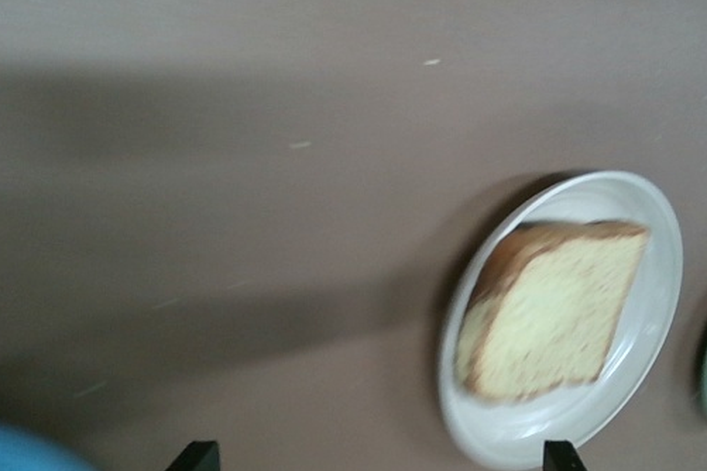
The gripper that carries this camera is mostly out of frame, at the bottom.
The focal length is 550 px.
From the tips of the fingers, how far is it to the bread located at (552,285)?
Answer: 7.5 inches.
